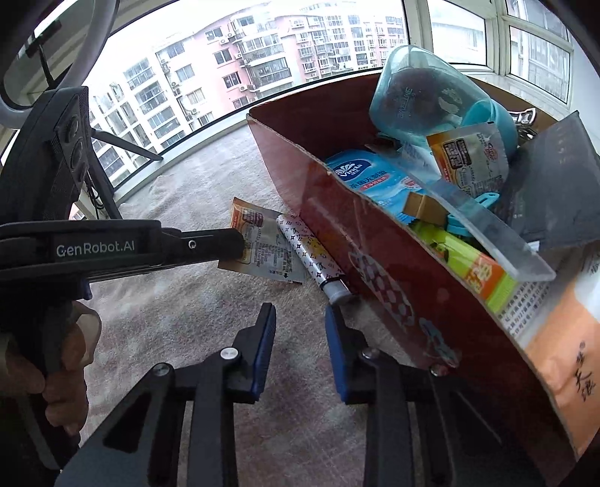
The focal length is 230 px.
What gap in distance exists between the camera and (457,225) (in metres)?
0.089

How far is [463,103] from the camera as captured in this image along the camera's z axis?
0.356 feet

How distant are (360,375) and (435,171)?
13.5cm

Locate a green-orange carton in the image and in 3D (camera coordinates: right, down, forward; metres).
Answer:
(472, 270), at (0.072, 0.009, 0.077)

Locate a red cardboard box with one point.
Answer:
(337, 232)

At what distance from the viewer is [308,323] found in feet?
0.453

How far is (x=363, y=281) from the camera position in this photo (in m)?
0.115

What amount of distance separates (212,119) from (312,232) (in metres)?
0.370

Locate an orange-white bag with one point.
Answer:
(563, 337)

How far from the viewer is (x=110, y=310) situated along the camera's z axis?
18.4 cm

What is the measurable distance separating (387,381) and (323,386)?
63 millimetres

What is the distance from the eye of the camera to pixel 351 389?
62 mm

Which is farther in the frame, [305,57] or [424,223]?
[305,57]

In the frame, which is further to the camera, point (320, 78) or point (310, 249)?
point (320, 78)

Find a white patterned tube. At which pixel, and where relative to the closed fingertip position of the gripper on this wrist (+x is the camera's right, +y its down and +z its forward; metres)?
(311,258), offset (0.005, -0.031, 0.014)

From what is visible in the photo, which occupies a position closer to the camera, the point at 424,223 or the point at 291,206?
the point at 424,223

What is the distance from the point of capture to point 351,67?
0.417 metres

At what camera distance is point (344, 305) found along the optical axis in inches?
5.48

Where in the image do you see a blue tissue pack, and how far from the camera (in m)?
[371,180], 0.143 m

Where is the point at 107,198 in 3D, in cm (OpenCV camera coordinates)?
(-25.6, -6.8, 21.9)

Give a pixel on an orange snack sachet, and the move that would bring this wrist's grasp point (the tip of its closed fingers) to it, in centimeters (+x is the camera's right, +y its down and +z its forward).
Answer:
[262,244], offset (-2.6, -4.0, 1.7)

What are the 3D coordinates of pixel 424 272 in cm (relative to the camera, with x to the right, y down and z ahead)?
(3.3, 0.6, 5.4)

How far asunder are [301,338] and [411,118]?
161 mm
